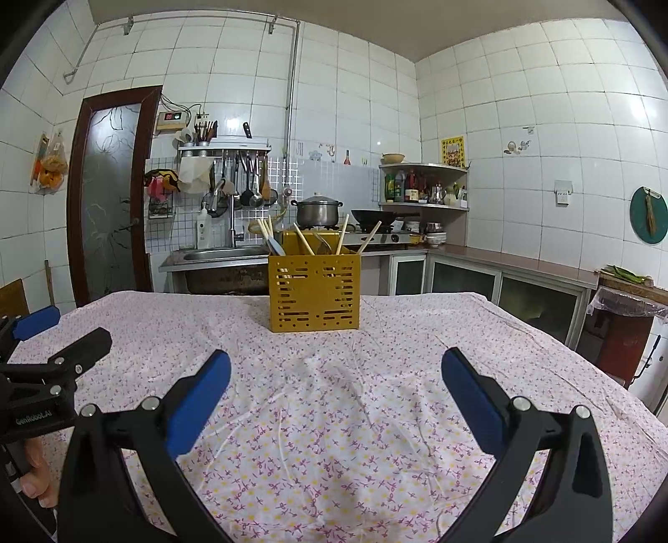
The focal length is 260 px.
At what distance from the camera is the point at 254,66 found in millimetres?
1337

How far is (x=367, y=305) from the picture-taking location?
549 millimetres

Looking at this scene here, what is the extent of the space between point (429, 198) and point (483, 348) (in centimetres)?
180.0

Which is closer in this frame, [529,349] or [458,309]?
[529,349]

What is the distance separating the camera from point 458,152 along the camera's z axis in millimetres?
1858

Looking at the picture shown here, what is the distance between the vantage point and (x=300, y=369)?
1.020 ft

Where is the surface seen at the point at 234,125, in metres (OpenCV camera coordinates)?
(-0.669, -0.980, 1.404)

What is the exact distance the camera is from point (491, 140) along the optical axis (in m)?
1.557

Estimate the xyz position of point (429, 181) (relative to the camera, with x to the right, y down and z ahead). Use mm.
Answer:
(814, -795, 2004)

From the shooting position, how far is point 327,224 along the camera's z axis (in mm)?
1440

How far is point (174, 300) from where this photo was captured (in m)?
0.538

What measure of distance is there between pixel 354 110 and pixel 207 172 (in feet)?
4.238

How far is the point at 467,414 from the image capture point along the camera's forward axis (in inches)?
2.94

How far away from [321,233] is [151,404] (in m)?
0.441

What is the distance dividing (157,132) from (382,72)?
1.989 metres

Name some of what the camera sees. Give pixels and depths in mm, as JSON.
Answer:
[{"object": "spoon", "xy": [277, 247], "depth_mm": 447}]

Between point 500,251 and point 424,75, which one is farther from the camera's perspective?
point 424,75

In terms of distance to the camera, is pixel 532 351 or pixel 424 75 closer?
pixel 532 351
